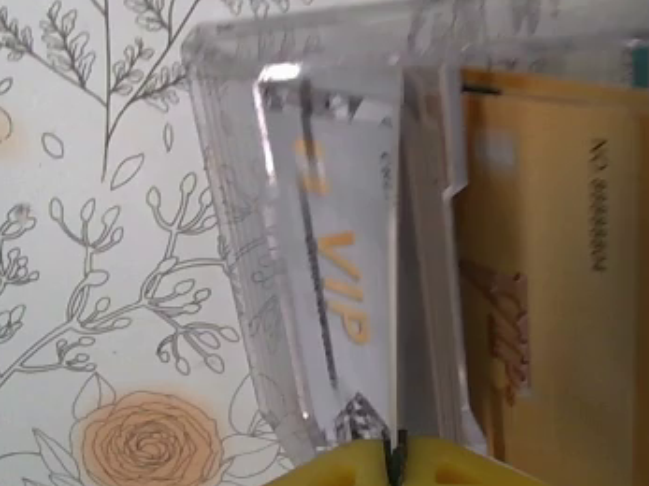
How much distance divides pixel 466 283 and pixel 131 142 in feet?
0.273

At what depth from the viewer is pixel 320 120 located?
0.131 metres

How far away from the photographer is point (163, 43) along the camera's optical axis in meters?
0.162

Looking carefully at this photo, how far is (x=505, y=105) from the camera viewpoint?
0.123m

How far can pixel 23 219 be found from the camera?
17.9cm

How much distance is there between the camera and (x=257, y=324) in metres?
0.190

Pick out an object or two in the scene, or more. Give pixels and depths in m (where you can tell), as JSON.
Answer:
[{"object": "thin pale credit card", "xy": [350, 238], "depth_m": 0.137}, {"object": "gold card", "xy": [565, 258], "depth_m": 0.130}, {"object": "clear box", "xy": [238, 202]}]

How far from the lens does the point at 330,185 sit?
13.5 centimetres

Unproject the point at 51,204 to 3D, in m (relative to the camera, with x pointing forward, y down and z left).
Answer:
(0.178, -0.009, 0.064)

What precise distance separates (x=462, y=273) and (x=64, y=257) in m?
0.098

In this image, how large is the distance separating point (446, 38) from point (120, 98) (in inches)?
3.01

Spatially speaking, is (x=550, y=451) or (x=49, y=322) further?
(x=49, y=322)

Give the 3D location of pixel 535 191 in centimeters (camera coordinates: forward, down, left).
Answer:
(12.8, -0.9, -3.8)

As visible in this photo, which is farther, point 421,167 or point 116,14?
point 116,14

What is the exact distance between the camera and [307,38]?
14.8cm

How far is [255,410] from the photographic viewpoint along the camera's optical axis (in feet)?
0.669

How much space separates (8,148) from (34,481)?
96 millimetres

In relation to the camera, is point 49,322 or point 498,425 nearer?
point 498,425
